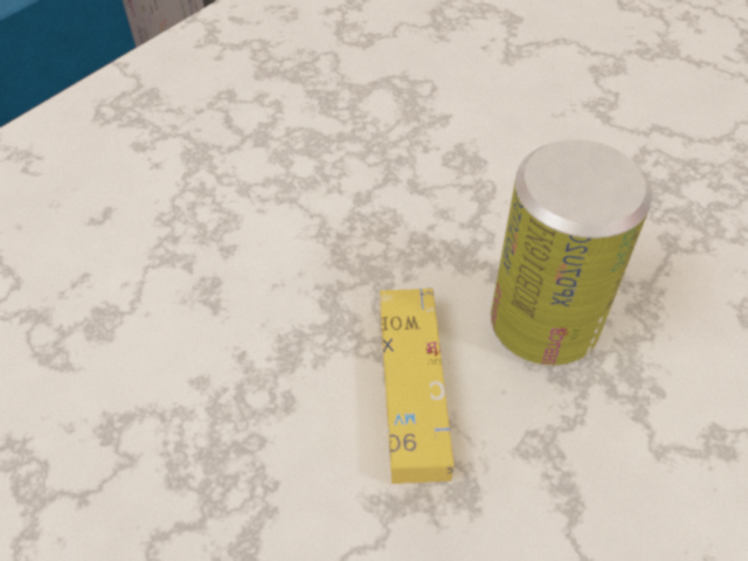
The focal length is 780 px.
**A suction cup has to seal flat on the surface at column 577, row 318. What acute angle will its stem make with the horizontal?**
0 deg

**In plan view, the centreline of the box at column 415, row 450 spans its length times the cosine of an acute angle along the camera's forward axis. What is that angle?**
2 deg

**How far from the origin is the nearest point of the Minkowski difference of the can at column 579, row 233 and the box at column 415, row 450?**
0.034 m

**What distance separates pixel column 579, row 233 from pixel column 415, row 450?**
0.138 m

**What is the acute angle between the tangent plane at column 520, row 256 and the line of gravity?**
0 deg

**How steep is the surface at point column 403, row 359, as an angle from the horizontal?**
0 deg

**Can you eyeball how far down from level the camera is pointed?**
52 deg

